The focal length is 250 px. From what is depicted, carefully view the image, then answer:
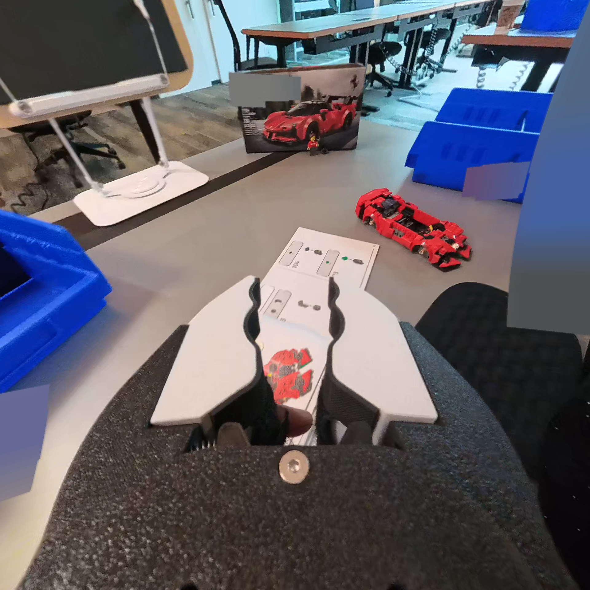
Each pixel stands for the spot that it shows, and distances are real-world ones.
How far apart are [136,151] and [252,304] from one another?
3.202 m

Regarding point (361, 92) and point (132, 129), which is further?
point (132, 129)

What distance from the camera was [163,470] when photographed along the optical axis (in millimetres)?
50

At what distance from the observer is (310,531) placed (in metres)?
0.042

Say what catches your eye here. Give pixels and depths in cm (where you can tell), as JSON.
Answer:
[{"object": "minifigure", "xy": [313, 144], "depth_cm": 55.3}, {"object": "partly built red Lego car", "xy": [411, 230]}, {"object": "white tablet stand", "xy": [140, 191], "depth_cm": 47.9}, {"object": "open instruction booklet", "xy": [322, 255], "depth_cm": 35.1}]

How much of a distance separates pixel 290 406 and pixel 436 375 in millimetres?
170

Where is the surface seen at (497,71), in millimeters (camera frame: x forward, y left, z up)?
(3453, -2831, 3118)

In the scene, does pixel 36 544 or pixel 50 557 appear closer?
pixel 50 557

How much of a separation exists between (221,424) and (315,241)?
1.085ft

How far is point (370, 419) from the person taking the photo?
6.5 cm

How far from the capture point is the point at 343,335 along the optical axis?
0.285 feet

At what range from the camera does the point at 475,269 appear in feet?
1.051

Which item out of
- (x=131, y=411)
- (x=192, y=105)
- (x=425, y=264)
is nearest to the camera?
(x=131, y=411)

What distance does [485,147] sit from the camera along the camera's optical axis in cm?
37.0

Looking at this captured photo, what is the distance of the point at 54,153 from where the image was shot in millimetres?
2096

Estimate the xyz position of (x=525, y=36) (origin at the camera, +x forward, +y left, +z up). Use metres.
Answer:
(1.074, -1.000, 1.123)

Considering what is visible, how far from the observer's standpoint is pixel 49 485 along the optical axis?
19.3 cm

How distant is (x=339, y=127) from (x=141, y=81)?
0.376m
